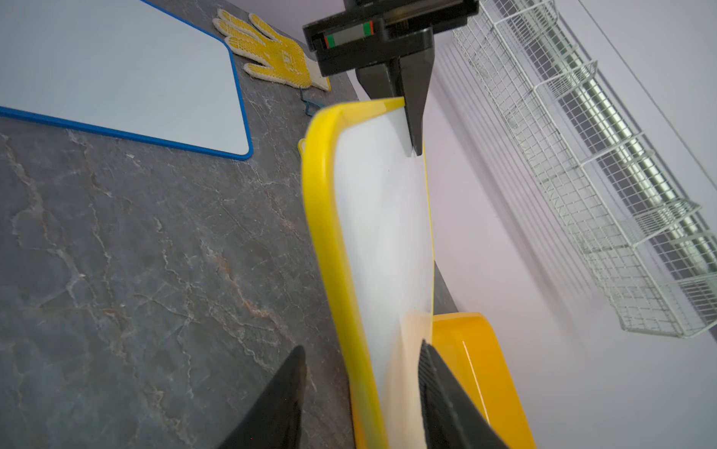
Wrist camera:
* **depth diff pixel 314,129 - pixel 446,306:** -51 cm
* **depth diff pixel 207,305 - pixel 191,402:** 3 cm
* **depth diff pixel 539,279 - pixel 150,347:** 29 cm
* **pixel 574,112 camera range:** 45 cm
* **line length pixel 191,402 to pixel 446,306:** 49 cm
